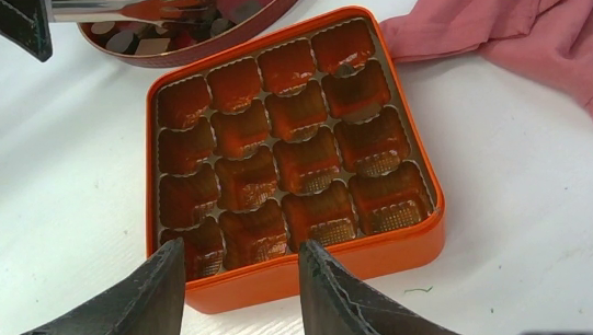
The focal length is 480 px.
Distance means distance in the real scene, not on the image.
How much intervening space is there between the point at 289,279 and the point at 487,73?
211mm

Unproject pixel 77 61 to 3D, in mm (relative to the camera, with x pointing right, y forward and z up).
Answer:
(-247, 517, 120)

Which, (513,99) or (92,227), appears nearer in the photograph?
(513,99)

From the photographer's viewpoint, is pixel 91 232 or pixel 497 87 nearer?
pixel 497 87

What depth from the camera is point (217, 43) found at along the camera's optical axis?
435mm

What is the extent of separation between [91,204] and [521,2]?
0.373m

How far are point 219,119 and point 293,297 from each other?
0.464 feet

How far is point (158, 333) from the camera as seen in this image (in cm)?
9.4

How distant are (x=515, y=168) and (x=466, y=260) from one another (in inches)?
2.80

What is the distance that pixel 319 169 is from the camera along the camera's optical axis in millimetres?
345

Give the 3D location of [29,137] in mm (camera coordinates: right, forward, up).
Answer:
(-284, 477, 33)

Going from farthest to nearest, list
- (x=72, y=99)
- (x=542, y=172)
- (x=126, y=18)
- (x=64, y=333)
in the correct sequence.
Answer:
(x=72, y=99), (x=126, y=18), (x=542, y=172), (x=64, y=333)

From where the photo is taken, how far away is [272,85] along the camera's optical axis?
0.375 m

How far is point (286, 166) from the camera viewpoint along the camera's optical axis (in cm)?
34.3

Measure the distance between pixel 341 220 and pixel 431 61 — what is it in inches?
5.97

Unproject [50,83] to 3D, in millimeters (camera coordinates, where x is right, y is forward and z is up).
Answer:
(-276, 511, 95)

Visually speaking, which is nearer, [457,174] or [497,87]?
[457,174]

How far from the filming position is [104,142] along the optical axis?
1.443 feet

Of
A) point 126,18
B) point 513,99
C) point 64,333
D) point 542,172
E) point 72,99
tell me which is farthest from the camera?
point 72,99

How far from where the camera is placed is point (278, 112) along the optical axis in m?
0.360

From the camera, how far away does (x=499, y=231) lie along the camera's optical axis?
30.5cm

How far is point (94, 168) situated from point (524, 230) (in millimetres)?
352

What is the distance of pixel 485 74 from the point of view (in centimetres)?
36.6
